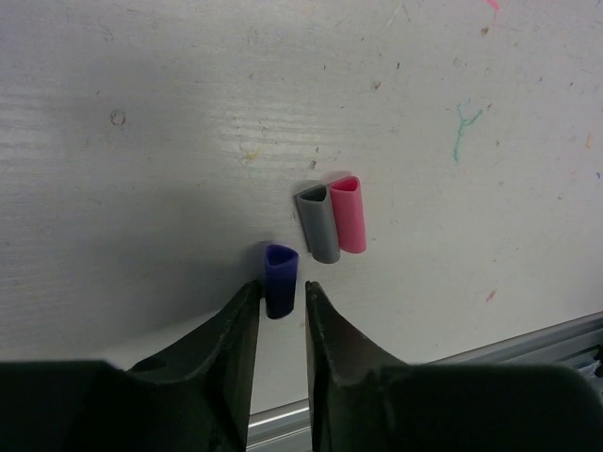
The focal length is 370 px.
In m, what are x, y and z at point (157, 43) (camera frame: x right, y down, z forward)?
(-0.041, -0.050, 0.099)

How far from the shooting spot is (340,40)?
0.391ft

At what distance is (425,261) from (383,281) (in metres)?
0.025

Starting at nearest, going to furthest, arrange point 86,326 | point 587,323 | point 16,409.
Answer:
point 16,409 → point 86,326 → point 587,323

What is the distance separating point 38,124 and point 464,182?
6.50 inches

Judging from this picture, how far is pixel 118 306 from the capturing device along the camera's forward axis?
5.08 inches

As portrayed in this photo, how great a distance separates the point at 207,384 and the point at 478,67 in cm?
15.1

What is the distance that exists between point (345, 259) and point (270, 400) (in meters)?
0.086

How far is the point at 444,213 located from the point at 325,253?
0.227ft

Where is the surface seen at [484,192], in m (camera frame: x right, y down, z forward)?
(0.089, -0.018, 0.183)

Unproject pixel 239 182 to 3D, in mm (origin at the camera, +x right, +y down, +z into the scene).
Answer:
(-23, -16, 127)

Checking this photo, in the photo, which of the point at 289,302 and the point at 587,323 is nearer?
the point at 289,302

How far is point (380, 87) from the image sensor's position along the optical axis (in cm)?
13.2

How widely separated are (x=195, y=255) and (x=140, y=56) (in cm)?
6.6

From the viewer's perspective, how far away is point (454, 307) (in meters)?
0.219

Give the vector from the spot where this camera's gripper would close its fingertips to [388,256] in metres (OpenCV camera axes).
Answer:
(0.047, -0.011, 0.026)

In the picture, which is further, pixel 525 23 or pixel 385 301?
pixel 385 301

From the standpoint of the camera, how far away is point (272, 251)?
142mm

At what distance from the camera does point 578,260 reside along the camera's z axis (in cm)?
25.8

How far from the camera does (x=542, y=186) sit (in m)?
0.200

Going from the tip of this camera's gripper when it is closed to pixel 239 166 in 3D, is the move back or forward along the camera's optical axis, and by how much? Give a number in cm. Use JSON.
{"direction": "back", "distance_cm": 2.4}

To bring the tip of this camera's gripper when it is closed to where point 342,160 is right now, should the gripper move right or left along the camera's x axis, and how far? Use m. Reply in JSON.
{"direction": "right", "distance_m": 0.022}

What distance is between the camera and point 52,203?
106 mm

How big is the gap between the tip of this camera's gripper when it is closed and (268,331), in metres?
0.029

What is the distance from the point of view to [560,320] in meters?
0.293

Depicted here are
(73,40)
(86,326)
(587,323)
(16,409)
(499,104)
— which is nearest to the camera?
(16,409)

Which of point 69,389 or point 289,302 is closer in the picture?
point 69,389
